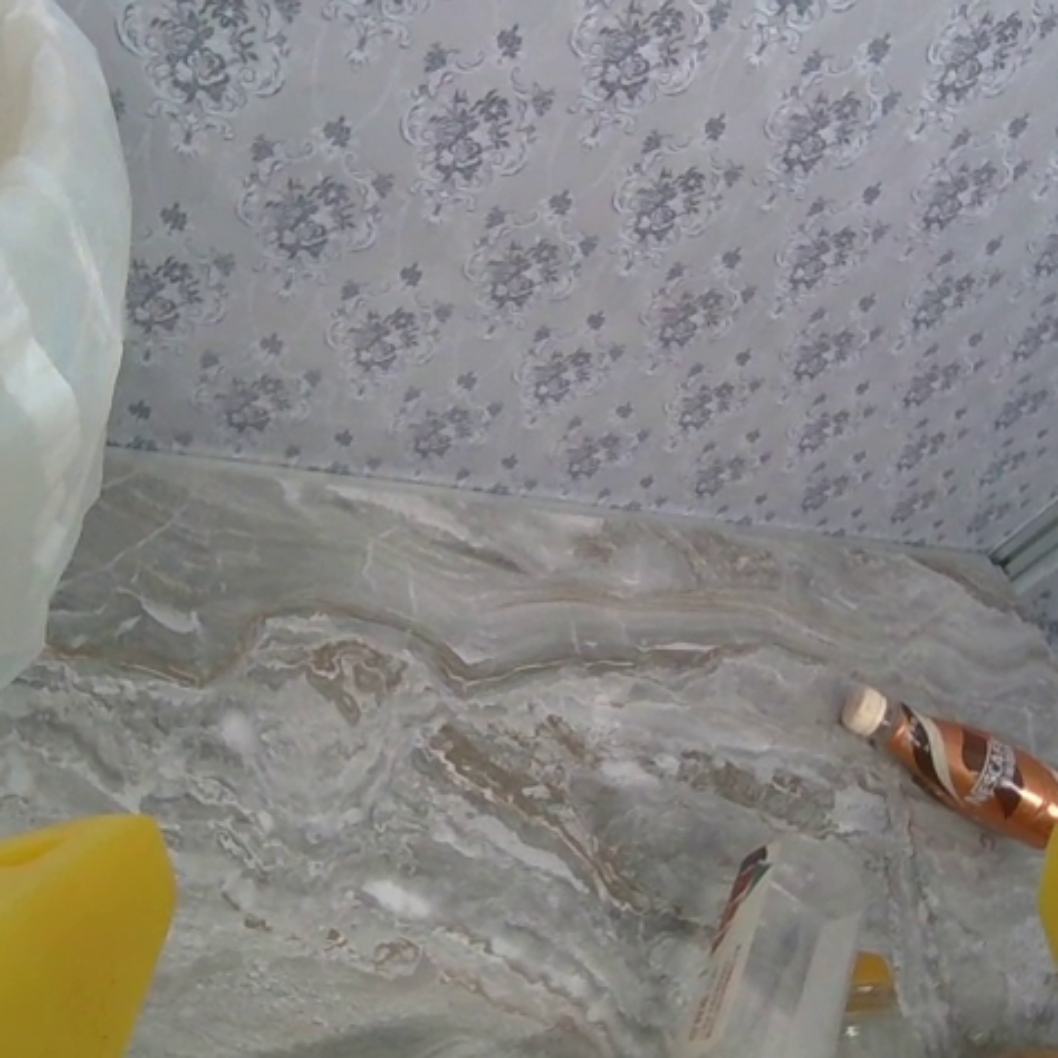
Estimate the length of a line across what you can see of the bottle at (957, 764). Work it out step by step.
Real span ≈ 5.4 cm
Opposite edges: (940, 800), (974, 730)
Span in the image = √((974 − 940)² + (800 − 730)²) = 78 px
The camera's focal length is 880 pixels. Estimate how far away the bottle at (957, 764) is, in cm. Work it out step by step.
Distance = focal length × real span / span in the image = 880 × 5.4 / 78 = 60.9 cm
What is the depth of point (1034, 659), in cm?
80.7
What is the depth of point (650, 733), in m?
0.541
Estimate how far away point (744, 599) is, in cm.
66.4
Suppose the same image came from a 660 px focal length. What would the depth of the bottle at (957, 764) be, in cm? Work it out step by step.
Distance = focal length × real span / span in the image = 660 × 5.4 / 78 = 45.7 cm
